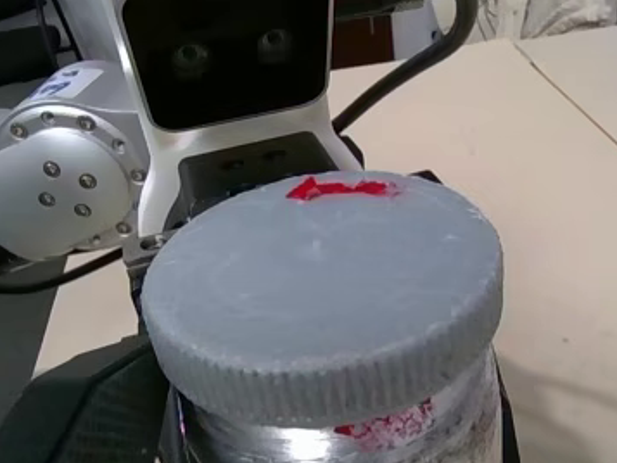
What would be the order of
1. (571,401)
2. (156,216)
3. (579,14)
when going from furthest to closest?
(579,14)
(571,401)
(156,216)

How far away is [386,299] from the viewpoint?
0.08m

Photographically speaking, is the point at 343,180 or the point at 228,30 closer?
the point at 343,180

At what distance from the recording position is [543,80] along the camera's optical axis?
23.36 inches

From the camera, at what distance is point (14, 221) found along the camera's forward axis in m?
0.24

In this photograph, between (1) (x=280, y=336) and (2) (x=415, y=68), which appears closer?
(1) (x=280, y=336)

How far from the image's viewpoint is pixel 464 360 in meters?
0.08

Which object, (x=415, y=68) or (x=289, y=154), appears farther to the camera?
(x=415, y=68)

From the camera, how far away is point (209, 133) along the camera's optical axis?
166 millimetres

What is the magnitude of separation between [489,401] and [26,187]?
0.19 m

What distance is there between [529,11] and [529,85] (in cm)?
65.9

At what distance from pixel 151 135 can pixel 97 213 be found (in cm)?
8.8

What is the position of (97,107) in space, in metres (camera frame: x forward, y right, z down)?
(0.232, -0.068, -0.040)

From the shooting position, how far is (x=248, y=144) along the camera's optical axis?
0.17m

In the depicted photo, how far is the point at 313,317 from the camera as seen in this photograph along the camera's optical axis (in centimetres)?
7.9

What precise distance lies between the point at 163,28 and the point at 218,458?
0.09m

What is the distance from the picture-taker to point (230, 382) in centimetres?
7.6

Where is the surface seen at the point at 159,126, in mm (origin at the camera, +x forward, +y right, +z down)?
(160, -33, -24)

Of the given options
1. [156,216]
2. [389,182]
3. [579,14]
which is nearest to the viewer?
[389,182]

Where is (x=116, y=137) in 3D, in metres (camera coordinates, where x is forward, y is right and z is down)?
(0.234, -0.063, -0.031)

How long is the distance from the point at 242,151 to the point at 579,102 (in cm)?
45.4

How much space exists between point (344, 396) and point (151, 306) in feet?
0.10

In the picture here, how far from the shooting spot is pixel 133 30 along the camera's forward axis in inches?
5.29
